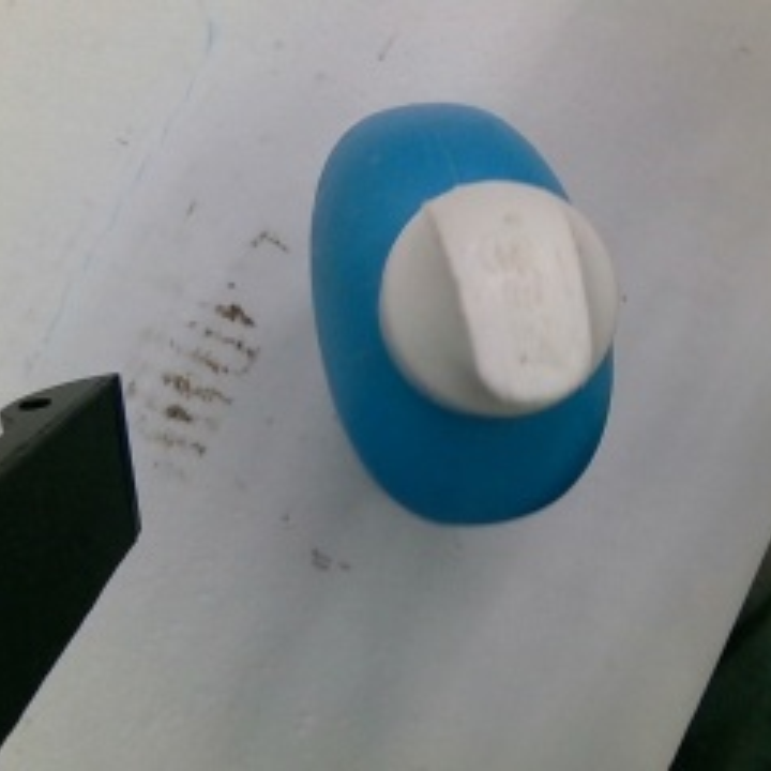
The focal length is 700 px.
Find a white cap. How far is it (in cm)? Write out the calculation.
Location: (499, 313)
Opposite edges: (497, 181), (497, 416)
Span in the image = 416 - 181 = 235 px
Real span: about 3.2 cm
Distance = focal length * real span / span in the image = 700 * 3.2 / 235 = 9.5 cm
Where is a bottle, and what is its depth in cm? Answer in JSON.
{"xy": [464, 290], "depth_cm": 8.8}
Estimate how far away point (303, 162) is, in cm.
28.6
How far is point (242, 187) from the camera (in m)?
0.28
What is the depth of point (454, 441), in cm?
11.5
